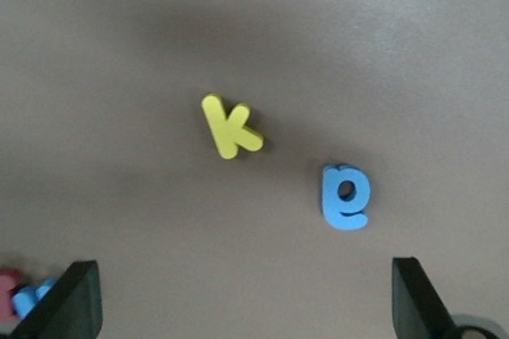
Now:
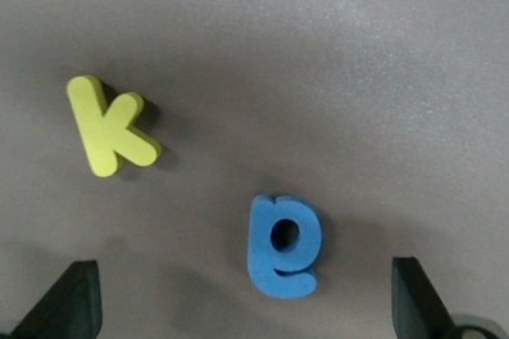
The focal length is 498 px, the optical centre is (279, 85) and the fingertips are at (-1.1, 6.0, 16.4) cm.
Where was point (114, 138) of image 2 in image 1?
[234, 134]
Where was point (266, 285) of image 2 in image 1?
[335, 222]
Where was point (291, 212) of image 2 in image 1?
[350, 176]
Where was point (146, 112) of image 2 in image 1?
[253, 116]
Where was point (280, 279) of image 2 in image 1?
[344, 218]
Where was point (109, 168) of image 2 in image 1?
[232, 153]
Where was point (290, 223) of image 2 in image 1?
[350, 182]
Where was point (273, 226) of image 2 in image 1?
[339, 185]
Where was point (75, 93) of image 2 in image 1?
[207, 106]
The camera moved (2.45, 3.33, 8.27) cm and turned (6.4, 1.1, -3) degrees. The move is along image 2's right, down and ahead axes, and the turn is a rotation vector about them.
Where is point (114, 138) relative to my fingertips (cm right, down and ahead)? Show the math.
Same point in image 1: (234, 134)
Lens distortion: small
With the camera's turn undone = (234, 134) rotated by (-6.4, -1.1, 3) degrees = (219, 188)
Shift in x = 219 − 114 = 105 px
Pixels from centre = 219 − 279 = -60 px
Depth = (focal length × move right − pixels from centre × move ahead) ÷ shift = (498 × 2.45 − (-60) × 8.27) ÷ 105 = (1220.1 − (-496.2)) ÷ 105 = 1716.3 ÷ 105 = 16.3 cm
Right of the camera = (x − centre x) × depth ÷ focal length = (114 − 279) × 16.3 ÷ 498 = -5.4 cm
Down from the camera = (y − centre y) × depth ÷ focal length = (138 − 85) × 16.3 ÷ 498 = 1.7 cm
Offset = (right, down, depth) − fingertips = (-5.4, 1.7, 16.3) − (-1.1, 6.0, 16.4) = (-4.3, -4.3, -0.1) cm
Is that point where the fingertips would close? no
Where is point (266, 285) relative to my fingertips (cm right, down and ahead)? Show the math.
Same point in image 1: (335, 222)
Lens distortion: small
With the camera's turn undone = (335, 222) rotated by (-6.4, -1.1, 3) degrees = (318, 286)
Shift in x = 318 − 266 = 52 px
Pixels from centre = 318 − 279 = 39 px
Depth = (focal length × move right − pixels from centre × move ahead) ÷ shift = (498 × 2.45 − 39 × 8.27) ÷ 52 = (1220.1 − 322.53) ÷ 52 = 897.57 ÷ 52 = 17.3 cm
Right of the camera = (x − centre x) × depth ÷ focal length = (266 − 279) × 17.3 ÷ 498 = -0.5 cm
Down from the camera = (y − centre y) × depth ÷ focal length = (285 − 85) × 17.3 ÷ 498 = 6.9 cm
Offset = (right, down, depth) − fingertips = (-0.5, 6.9, 17.3) − (-1.1, 6.0, 16.4) = (0.6, 0.9, 0.9) cm
Is that point where the fingertips would close? maybe
